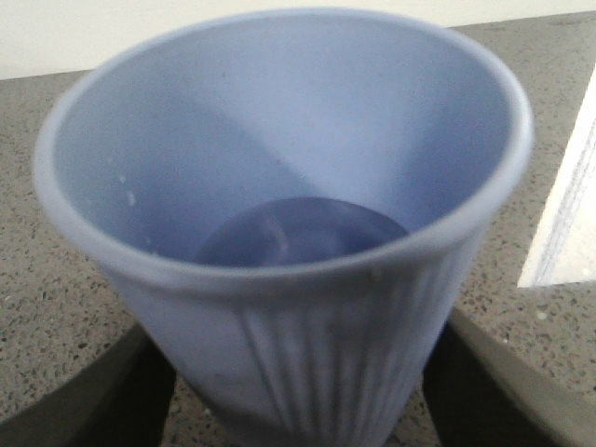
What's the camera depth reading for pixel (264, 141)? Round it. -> Depth: 12 cm.
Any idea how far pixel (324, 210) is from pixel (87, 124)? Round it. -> Just about 7 cm.
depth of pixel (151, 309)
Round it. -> Looks like 7 cm.
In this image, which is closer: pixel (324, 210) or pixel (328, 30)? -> Pixel (328, 30) is nearer the lens.
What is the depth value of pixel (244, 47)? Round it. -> Its depth is about 11 cm.
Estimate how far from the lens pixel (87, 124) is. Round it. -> It's roughly 9 cm from the lens.
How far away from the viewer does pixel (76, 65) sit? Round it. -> Estimated at 36 cm.
